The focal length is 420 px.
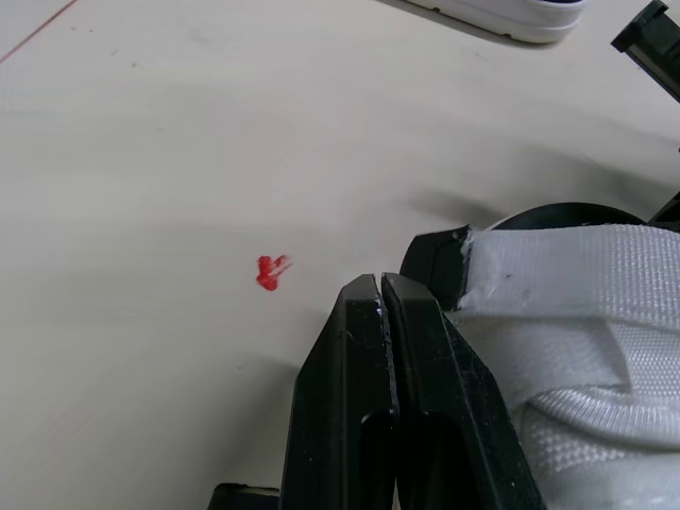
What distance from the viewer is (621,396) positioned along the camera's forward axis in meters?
0.07

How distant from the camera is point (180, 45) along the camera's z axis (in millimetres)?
201

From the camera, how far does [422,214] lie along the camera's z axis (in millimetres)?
169

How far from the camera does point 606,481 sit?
66mm

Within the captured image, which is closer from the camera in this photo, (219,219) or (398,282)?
(398,282)

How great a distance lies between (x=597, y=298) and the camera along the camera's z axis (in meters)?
0.08

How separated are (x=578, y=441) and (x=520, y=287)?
33 millimetres

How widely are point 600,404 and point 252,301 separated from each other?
102mm

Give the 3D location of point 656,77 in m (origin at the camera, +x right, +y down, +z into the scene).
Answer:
(0.100, -0.057, 0.131)

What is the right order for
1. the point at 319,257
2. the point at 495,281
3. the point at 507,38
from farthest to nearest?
1. the point at 507,38
2. the point at 319,257
3. the point at 495,281

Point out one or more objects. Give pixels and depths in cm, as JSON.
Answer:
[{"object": "white webbing", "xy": [596, 319], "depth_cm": 8.3}]

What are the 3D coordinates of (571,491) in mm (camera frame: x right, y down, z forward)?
(37, 38, 67)

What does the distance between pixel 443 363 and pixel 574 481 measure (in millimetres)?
31

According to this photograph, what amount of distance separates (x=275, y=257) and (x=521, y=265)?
84mm

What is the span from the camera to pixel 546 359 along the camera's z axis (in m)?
0.08

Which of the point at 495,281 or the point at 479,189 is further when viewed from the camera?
the point at 479,189

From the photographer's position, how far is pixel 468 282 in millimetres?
100

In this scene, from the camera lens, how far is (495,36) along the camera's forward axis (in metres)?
0.25
